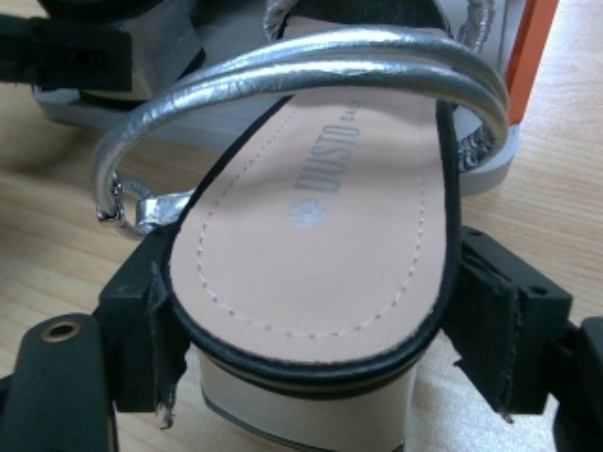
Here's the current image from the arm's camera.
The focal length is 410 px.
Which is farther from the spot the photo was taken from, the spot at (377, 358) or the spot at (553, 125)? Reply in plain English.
From the camera's viewpoint, the farther of the spot at (377, 358) and the spot at (553, 125) is the spot at (553, 125).
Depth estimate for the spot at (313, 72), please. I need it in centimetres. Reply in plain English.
Looking through the camera, the spot at (313, 72) is about 6.0 cm away.
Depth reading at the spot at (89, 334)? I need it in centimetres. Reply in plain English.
The image puts the spot at (89, 334) at a depth of 5.4 cm.
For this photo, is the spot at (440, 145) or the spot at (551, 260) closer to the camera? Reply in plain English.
Of the spot at (551, 260) and the spot at (440, 145), the one nearer the lens is the spot at (440, 145).
